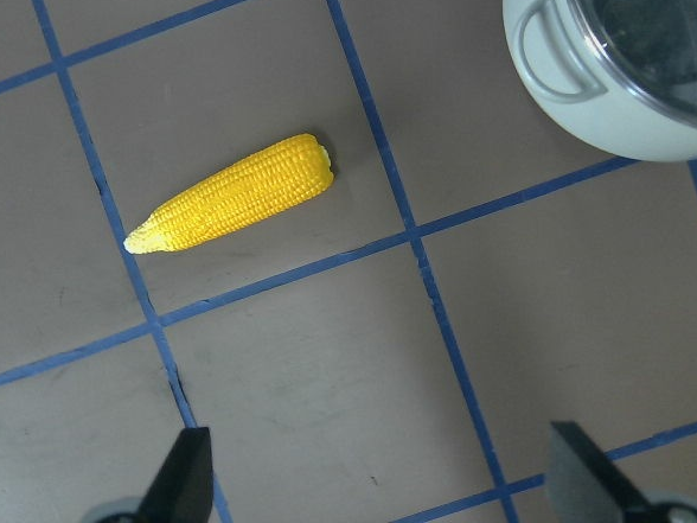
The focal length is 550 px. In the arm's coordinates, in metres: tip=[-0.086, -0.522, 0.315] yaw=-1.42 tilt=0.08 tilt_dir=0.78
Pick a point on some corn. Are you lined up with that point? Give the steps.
Corn: at (282, 176)
Where the gripper would land: (364, 292)
Error right in the image ≈ -0.063 m
Error up in the image ≈ 0.097 m
Image right, in the arm's axes = (cos(yaw), sin(yaw)) = (cos(-1.42), sin(-1.42)) = (0.150, -0.989)
Image up, in the arm's axes = (-sin(yaw), cos(yaw)) = (0.989, 0.150)
Move = error right · image right + error up · image up = -0.063 · (0.150, -0.989) + 0.097 · (0.989, 0.150) = (0.086, 0.077) m
Target = tip + move = (-0.086, -0.522) + (0.086, 0.077) = (0.000, -0.445) m
Distance to move = √(0.086² + 0.077²) = 0.115 m
Lined up (within 0.02 m)? 0.115 ≥ 0.02, so no
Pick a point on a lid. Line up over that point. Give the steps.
Lid: at (638, 4)
Where the gripper would land: (364, 292)
Error right in the image ≈ 0.205 m
Error up in the image ≈ 0.222 m
Image right, in the arm's axes = (cos(yaw), sin(yaw)) = (cos(-1.42), sin(-1.42)) = (0.150, -0.989)
Image up, in the arm's axes = (-sin(yaw), cos(yaw)) = (0.989, 0.150)
Move = error right · image right + error up · image up = 0.205 · (0.150, -0.989) + 0.222 · (0.989, 0.150) = (0.250, -0.169) m
Target = tip + move = (-0.086, -0.522) + (0.250, -0.169) = (0.164, -0.691) m
Distance to move = √(0.250² + (-0.169)²) = 0.302 m
Lined up to begin with (within 0.02 m)? 0.302 ≥ 0.02, so no
